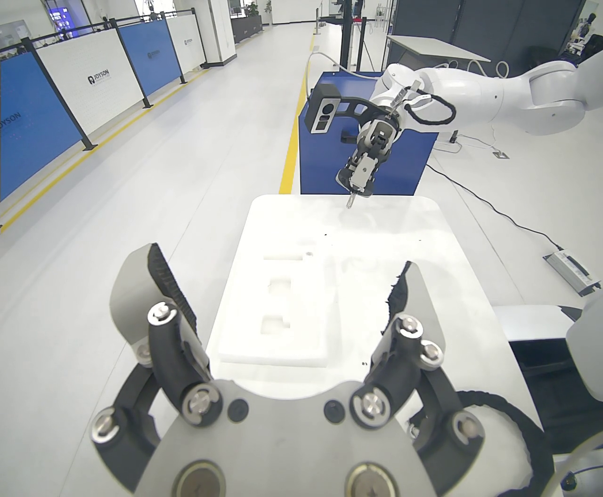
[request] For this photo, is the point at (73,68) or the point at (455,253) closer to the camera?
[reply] point at (455,253)
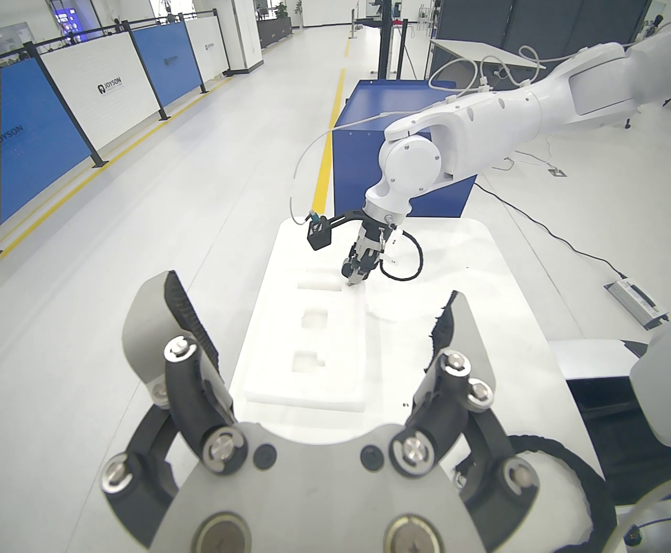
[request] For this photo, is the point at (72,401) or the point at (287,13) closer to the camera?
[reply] point at (72,401)
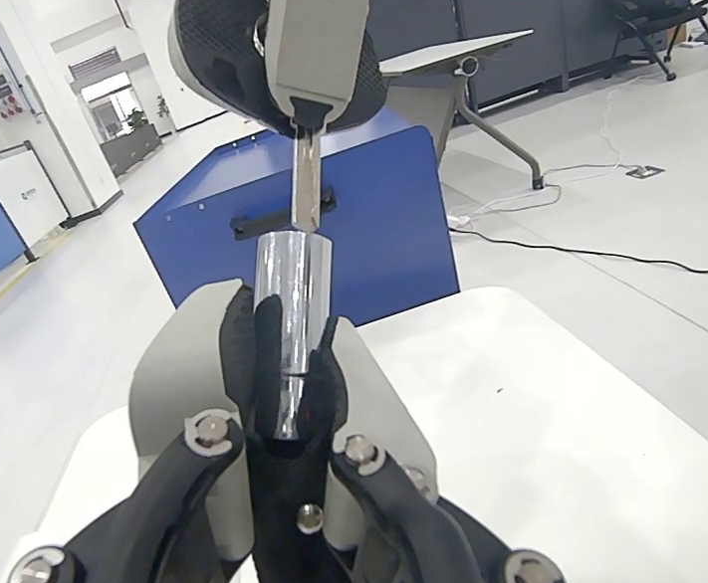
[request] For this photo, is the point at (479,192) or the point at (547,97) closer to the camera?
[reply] point at (479,192)
